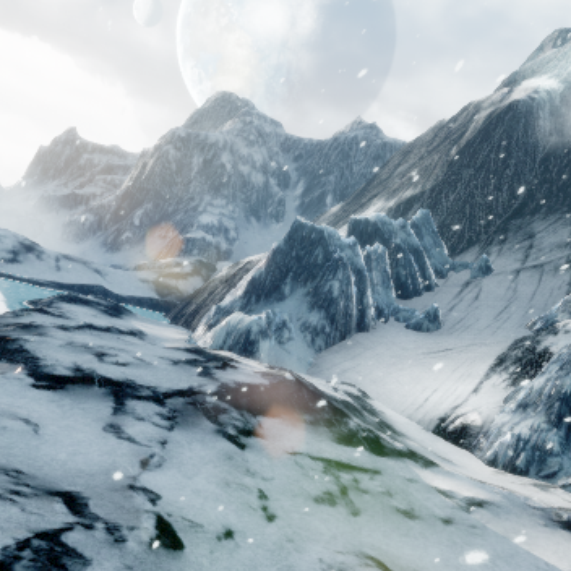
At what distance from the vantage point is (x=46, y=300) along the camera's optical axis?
23684mm

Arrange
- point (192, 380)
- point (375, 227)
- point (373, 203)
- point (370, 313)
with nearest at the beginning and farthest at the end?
point (192, 380) < point (370, 313) < point (375, 227) < point (373, 203)

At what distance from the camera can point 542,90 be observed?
4779cm

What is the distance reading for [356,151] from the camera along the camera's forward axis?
7843cm

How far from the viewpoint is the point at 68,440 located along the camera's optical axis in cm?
798

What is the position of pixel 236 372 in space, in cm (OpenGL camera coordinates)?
(-141, -242, -1416)

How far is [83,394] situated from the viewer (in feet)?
33.6

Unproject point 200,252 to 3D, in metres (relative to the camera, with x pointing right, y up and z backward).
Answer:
(-9.67, 3.60, -57.28)

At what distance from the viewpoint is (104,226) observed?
222 feet

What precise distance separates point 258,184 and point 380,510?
66120mm

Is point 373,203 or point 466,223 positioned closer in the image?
point 466,223

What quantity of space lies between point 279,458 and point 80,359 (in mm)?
5558

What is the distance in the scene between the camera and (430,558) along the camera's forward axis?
8201mm

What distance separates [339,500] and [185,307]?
24.7m

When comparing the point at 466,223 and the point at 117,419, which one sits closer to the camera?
the point at 117,419

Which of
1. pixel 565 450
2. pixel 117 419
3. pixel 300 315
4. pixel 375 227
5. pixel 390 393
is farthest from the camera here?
pixel 375 227

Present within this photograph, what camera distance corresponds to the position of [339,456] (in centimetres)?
1106

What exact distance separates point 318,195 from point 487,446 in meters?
61.6

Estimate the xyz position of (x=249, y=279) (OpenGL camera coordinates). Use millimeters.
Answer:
(-2053, 246, -27554)

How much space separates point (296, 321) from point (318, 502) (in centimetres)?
1626

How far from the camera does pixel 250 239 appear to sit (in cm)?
6638

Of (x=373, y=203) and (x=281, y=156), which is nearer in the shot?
(x=373, y=203)

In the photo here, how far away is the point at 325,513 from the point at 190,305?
2471cm
